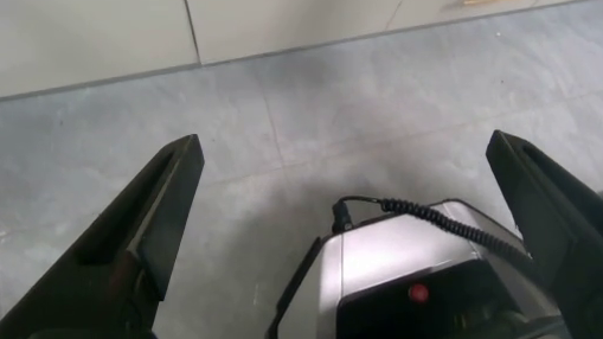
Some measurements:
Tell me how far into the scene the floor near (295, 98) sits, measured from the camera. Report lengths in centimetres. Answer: That's 92 centimetres.
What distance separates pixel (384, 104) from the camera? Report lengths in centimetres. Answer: Pixel (384, 104) sits about 95 centimetres away.
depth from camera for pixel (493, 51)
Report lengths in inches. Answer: I'd estimate 42 inches.
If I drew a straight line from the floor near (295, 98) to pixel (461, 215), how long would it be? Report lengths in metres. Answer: It comes to 0.46 metres.
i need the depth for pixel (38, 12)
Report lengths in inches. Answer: 21 inches, roughly.
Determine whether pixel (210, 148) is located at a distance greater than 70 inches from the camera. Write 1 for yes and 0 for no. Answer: 0
